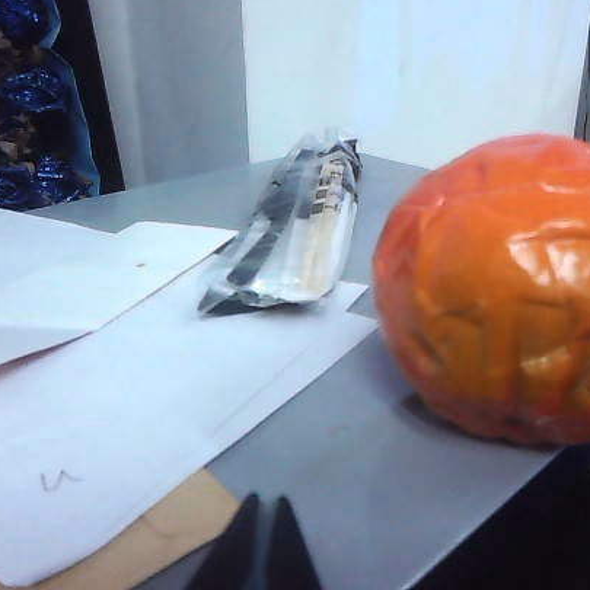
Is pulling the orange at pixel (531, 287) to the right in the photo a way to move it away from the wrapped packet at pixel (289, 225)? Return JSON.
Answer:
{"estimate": "yes"}
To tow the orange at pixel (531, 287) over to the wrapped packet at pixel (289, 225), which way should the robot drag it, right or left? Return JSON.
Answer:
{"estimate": "left"}
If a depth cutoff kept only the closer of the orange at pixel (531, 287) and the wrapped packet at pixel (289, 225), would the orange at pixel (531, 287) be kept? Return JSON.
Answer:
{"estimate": "yes"}
